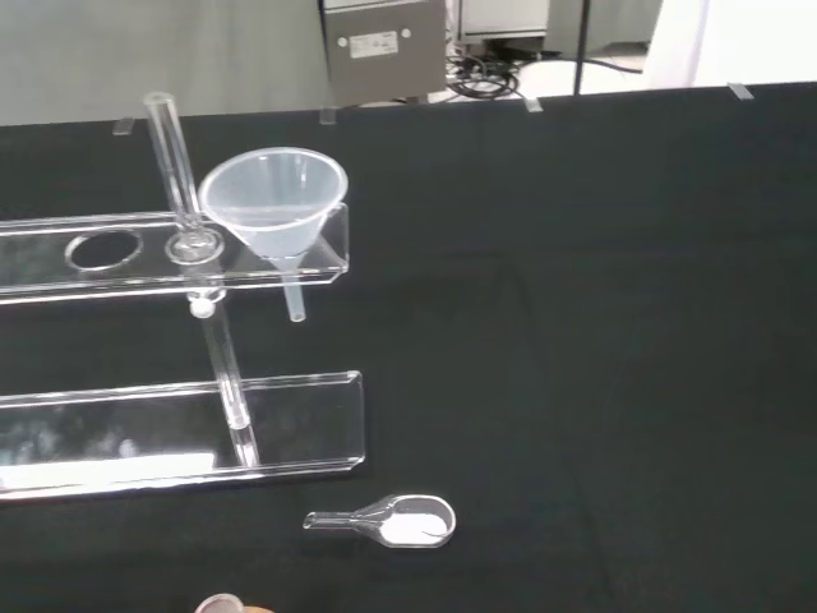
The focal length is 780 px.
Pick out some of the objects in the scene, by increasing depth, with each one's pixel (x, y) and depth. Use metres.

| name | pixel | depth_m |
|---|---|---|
| clear glass tube | [164, 125] | 0.449 |
| clear plastic funnel | [278, 202] | 0.518 |
| clear glass scoop | [410, 520] | 0.550 |
| clear glass tube | [217, 335] | 0.553 |
| clear acrylic rack | [227, 427] | 0.627 |
| gray metal box | [378, 50] | 1.803 |
| black cable | [489, 78] | 2.332 |

